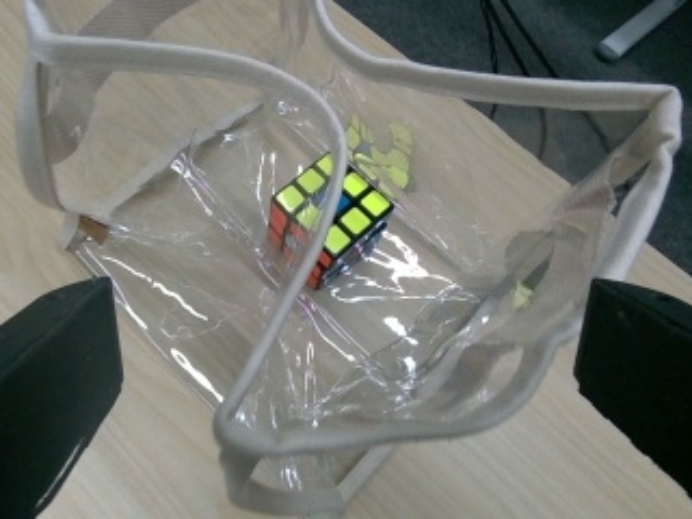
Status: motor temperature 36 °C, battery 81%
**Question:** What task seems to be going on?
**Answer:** Moving a puzzle cube into or out of a bag

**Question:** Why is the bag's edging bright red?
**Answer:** The bag's edging isn't red; it's a pale greyish beige.

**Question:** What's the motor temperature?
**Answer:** 36 °C

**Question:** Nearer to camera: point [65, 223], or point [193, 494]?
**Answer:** point [193, 494]

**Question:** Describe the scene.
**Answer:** A clear plastic bag with pale fabric edging lies open on a light wooden table, with a colourful puzzle cube inside it. Two dark gripper fingers reach in from the left and right edges. Dark carpet, some cables and part of a metal leg can be seen beyond the table.

